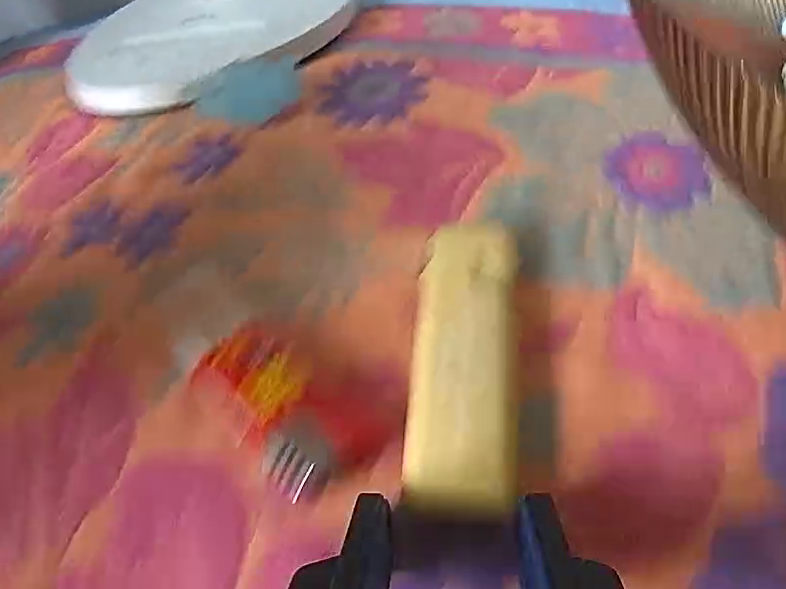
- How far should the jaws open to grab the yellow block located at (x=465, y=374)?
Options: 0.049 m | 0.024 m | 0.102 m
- 0.024 m
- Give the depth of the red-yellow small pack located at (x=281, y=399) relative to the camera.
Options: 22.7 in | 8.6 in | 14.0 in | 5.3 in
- 5.3 in
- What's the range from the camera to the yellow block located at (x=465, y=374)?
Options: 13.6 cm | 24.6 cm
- 13.6 cm
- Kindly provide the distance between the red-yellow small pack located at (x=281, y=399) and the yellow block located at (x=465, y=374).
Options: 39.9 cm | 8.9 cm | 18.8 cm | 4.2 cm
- 4.2 cm
